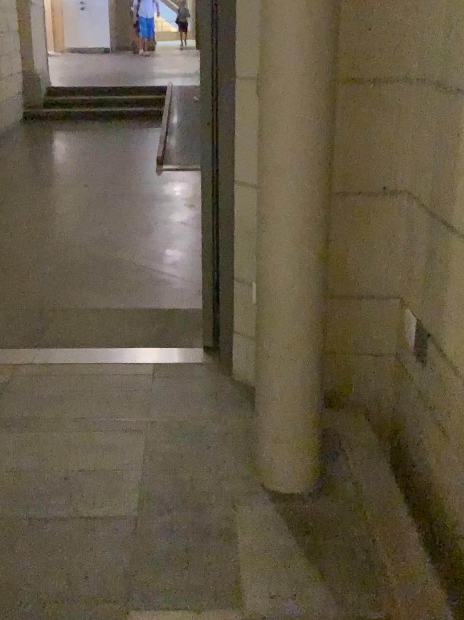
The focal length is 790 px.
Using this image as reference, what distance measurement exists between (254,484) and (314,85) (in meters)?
1.28

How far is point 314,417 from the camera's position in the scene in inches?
108

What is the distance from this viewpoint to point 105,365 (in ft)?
11.2

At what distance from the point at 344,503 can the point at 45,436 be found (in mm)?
1093

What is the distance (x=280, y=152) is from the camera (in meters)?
2.21

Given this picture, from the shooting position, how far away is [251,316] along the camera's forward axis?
307 cm

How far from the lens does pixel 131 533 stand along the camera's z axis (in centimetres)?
237

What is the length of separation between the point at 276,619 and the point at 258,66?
1.72 m

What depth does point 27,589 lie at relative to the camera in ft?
7.02

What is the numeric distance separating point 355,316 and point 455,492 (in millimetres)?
867

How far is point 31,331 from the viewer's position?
12.3 ft

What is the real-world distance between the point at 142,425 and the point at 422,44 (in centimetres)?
164

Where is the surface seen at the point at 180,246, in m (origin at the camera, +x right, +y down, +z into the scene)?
(-0.32, -0.40, 4.92)

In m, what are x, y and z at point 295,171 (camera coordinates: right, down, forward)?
(0.18, -0.39, 2.20)

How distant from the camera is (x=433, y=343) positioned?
2.56 metres

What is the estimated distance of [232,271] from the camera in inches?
126

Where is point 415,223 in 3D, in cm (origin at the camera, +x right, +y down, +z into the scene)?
(61, -29, 268)

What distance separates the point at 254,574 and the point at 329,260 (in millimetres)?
1238
